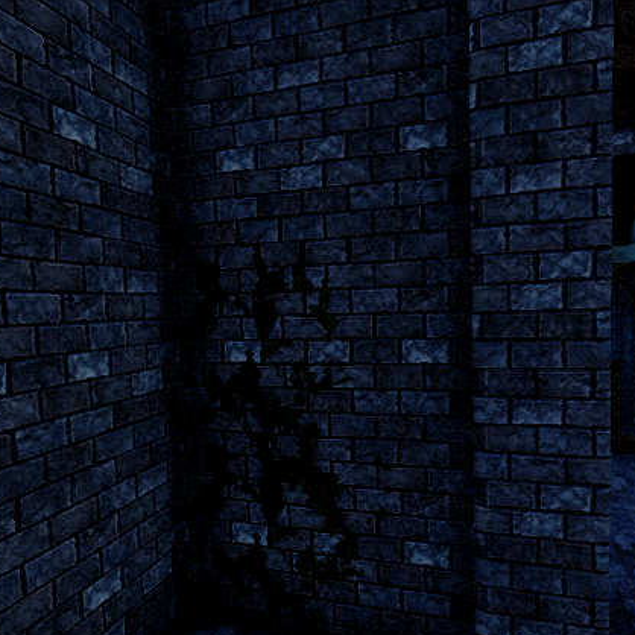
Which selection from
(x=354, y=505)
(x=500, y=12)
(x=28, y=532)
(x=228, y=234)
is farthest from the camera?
(x=228, y=234)

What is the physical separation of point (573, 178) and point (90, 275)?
10.4 feet

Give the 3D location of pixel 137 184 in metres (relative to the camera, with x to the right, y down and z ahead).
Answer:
(-1.37, -1.01, 3.85)

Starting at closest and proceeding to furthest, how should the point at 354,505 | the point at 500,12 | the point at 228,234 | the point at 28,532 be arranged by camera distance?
the point at 28,532, the point at 500,12, the point at 354,505, the point at 228,234

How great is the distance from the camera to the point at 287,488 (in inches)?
156

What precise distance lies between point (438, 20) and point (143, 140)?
236 cm

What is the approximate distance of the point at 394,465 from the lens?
3657mm

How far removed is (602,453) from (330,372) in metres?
1.94

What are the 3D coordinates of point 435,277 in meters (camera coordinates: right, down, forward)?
(0.87, -0.29, 3.52)

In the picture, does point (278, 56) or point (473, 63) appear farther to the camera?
point (278, 56)

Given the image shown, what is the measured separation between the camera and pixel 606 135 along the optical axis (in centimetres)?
289

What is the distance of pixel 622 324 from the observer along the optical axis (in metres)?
18.4

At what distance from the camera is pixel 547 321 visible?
3.02 meters

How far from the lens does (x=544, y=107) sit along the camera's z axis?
9.84 ft

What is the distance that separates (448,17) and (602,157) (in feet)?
4.88

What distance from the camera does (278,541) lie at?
13.1 ft

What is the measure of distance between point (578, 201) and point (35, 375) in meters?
3.43

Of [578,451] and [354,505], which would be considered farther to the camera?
[354,505]

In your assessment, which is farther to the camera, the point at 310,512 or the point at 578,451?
the point at 310,512

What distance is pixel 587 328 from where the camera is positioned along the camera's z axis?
294cm

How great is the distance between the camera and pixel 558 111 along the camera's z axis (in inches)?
117

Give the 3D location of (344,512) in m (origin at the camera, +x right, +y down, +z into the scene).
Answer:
(0.22, 1.56, 3.80)

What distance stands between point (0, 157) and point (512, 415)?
3388 mm
